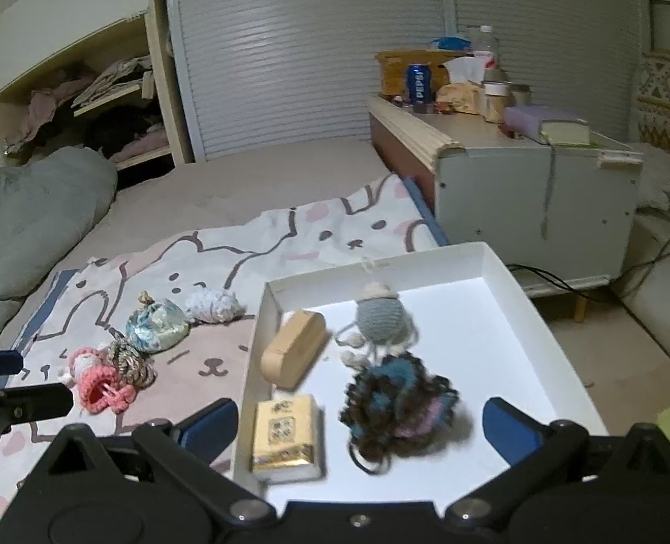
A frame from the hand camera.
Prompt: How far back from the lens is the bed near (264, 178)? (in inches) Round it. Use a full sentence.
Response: In camera coordinates, the bed near (264, 178) has a depth of 38 inches.

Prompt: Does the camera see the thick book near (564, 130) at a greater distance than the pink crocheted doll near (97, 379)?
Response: Yes

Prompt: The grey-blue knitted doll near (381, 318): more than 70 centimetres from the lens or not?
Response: No

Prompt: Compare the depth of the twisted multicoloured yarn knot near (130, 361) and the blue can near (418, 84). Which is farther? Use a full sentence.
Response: Measured from the camera, the farther of the twisted multicoloured yarn knot near (130, 361) and the blue can near (418, 84) is the blue can.

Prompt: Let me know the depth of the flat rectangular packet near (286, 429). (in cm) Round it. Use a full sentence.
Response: From where the picture was taken, the flat rectangular packet near (286, 429) is about 29 centimetres away.

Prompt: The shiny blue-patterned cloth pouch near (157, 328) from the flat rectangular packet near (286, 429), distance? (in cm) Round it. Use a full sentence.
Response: The Euclidean distance from the shiny blue-patterned cloth pouch near (157, 328) to the flat rectangular packet near (286, 429) measures 26 centimetres.

